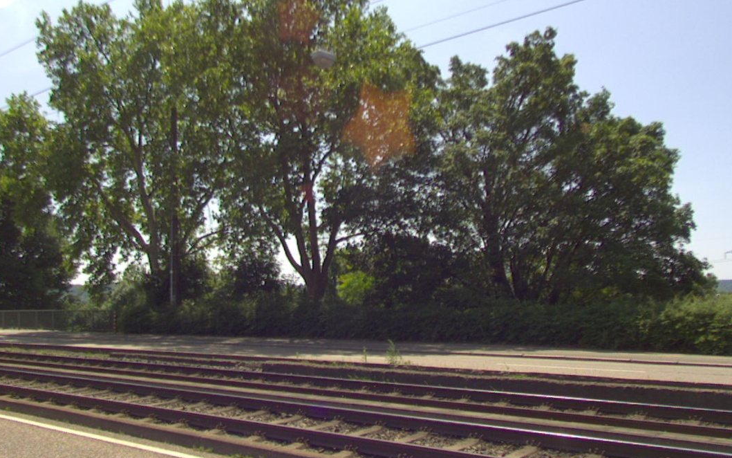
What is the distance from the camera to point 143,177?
37796 millimetres

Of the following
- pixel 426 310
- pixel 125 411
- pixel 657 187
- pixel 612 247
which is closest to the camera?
pixel 125 411

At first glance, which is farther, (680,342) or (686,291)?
(686,291)

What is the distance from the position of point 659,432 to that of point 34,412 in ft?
30.8

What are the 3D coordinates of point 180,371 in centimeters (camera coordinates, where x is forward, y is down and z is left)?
(1674, 346, 465)

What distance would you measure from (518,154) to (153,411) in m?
17.8

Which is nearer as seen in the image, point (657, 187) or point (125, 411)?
point (125, 411)

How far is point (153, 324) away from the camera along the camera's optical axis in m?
33.3

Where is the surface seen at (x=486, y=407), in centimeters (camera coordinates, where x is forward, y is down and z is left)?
(1116, 282, -193)

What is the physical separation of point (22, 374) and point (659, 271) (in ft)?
62.8

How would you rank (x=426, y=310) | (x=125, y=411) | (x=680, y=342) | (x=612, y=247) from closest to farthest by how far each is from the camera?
(x=125, y=411) < (x=680, y=342) < (x=426, y=310) < (x=612, y=247)

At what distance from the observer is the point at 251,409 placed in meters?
10.7

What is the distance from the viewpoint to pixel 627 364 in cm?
1797

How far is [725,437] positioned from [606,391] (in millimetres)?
2119

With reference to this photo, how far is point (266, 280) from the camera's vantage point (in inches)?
1355

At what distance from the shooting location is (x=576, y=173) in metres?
23.5

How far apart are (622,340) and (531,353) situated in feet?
9.11

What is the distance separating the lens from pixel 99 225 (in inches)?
1520

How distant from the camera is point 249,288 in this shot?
33.5 meters

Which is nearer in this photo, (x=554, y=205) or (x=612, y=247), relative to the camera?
(x=554, y=205)

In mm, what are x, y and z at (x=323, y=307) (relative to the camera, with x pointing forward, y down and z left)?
(30003, 3337, 1863)

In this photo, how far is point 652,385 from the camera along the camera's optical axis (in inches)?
503

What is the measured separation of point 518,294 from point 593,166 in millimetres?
5989
